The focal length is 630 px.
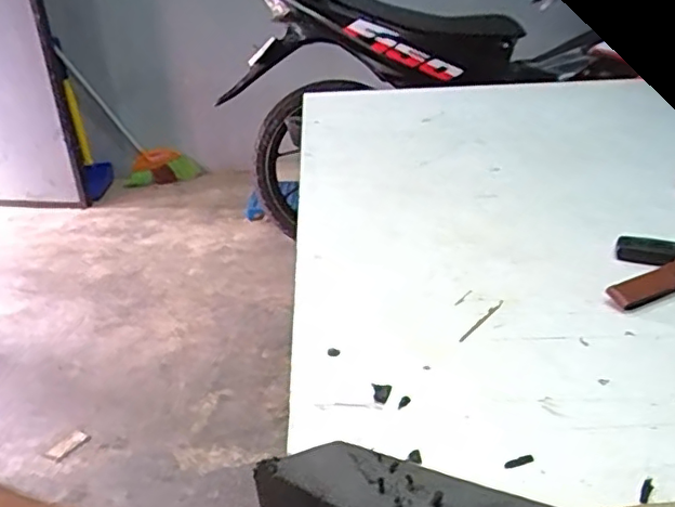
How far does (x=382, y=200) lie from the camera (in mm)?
643

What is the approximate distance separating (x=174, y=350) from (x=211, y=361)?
131mm

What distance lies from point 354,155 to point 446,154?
12.6 centimetres

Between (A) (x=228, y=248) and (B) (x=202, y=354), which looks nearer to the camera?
(B) (x=202, y=354)

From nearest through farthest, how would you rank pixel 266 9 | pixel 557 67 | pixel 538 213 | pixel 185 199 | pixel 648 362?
pixel 648 362 → pixel 538 213 → pixel 557 67 → pixel 266 9 → pixel 185 199

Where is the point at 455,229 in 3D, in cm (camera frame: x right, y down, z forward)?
(10.5, -2.2, 55.4)

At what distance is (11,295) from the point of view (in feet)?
6.846

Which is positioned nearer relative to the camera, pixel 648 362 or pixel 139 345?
pixel 648 362

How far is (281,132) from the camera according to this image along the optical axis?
2036 millimetres

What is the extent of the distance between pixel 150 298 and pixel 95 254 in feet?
1.743

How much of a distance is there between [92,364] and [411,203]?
1.298 m

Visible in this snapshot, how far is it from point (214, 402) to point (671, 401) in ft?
4.059

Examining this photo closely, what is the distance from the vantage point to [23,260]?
237.6cm

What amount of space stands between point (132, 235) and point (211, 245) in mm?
400

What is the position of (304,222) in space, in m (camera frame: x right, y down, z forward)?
(-0.032, -0.030, 0.623)

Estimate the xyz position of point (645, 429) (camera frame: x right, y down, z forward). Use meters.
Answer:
(0.161, 0.092, 0.319)

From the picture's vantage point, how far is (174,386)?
150.8 centimetres

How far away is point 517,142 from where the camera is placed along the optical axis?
727 millimetres

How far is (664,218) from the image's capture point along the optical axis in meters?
0.563

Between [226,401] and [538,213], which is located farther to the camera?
[226,401]

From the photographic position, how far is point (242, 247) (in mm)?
2209

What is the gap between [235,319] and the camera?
1.763 metres

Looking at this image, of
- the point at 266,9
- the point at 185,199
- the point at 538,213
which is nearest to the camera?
the point at 538,213
